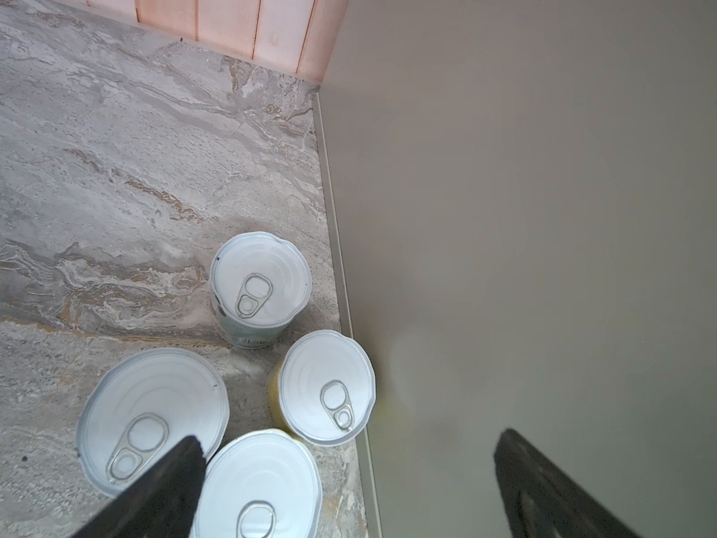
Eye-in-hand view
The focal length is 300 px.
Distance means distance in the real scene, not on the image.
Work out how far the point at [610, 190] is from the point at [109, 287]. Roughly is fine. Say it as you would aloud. thirty-two centimetres
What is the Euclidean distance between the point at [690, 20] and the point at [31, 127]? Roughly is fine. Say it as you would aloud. forty-two centimetres
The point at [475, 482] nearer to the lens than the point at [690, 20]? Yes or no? no
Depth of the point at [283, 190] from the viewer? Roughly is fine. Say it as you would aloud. thirty-four centimetres
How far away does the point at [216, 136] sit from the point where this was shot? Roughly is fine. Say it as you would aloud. thirty-three centimetres
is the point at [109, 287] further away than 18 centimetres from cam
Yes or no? yes
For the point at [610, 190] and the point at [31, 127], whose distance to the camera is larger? the point at [31, 127]
